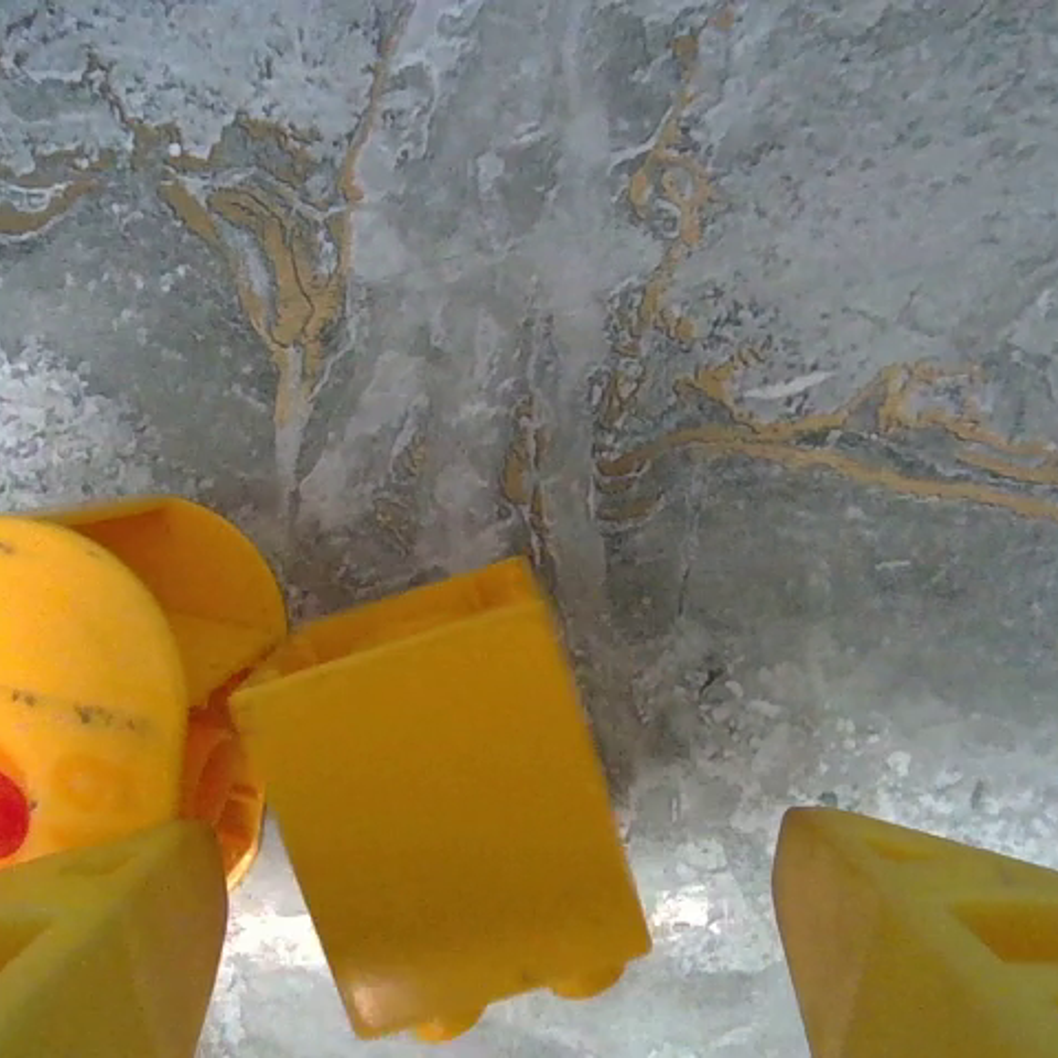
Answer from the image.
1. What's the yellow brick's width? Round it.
About 0.03 metres across.
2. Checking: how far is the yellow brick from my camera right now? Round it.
That's 0.08 metres.
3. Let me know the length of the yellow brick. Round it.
Maybe 0.05 metres.
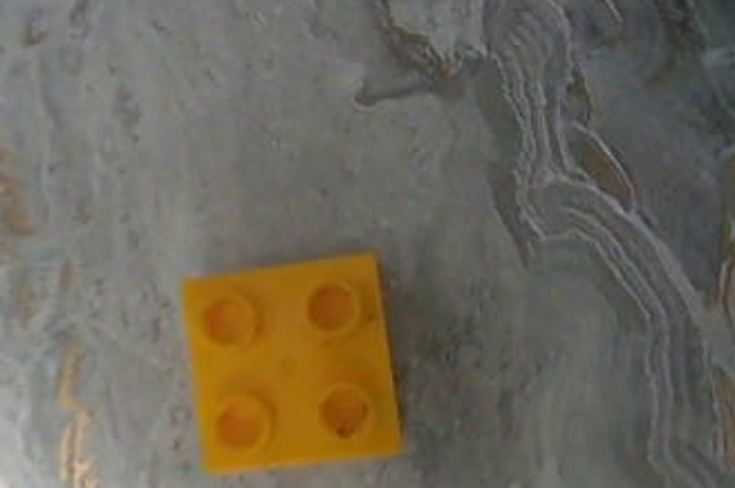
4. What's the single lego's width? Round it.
About 0.03 metres across.
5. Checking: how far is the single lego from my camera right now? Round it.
That's 0.14 metres.
